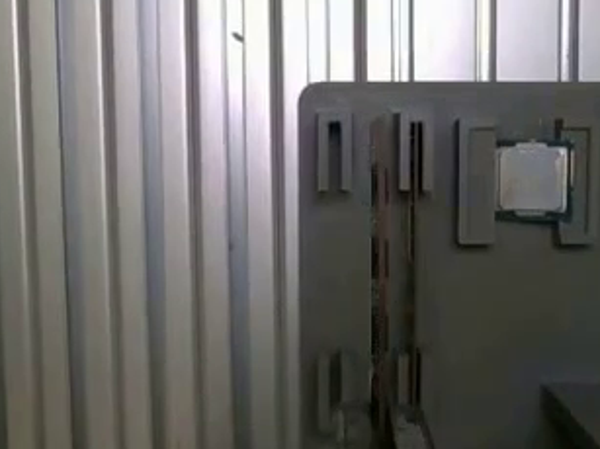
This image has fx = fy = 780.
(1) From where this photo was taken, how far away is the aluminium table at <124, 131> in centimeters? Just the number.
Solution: 36.8
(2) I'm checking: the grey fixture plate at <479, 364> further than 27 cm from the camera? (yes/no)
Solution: Yes.
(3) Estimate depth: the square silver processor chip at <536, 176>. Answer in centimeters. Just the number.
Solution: 34.8
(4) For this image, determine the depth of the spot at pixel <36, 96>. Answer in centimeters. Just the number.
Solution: 36.7
